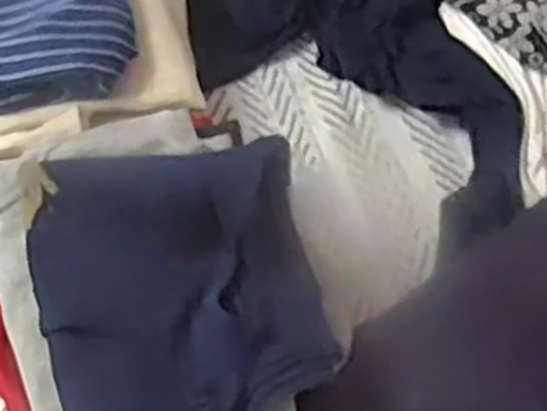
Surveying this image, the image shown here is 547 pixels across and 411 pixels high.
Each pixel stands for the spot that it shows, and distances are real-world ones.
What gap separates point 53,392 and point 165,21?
0.266 meters

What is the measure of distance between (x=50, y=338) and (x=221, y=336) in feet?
0.301

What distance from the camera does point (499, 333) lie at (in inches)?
21.17

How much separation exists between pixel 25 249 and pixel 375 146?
0.855 feet

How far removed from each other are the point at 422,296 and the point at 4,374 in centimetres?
24.2

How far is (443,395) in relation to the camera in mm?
529

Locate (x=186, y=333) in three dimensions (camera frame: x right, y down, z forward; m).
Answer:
(-0.045, 0.066, 0.473)

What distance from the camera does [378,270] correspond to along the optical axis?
0.589 meters

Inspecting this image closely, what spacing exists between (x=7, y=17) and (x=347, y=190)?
0.815ft

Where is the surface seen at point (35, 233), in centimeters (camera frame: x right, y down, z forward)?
(-13.3, 1.6, 50.3)

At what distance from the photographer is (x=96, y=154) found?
0.512 m

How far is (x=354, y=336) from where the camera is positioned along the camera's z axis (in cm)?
53.8

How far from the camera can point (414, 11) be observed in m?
0.658

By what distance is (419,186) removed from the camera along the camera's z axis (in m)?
0.632

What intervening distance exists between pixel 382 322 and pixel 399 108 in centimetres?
18.7

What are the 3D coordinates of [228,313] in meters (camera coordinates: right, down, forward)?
(-0.024, 0.055, 0.475)

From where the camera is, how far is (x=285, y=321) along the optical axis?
0.482m

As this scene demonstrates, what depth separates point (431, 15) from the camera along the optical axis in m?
0.656
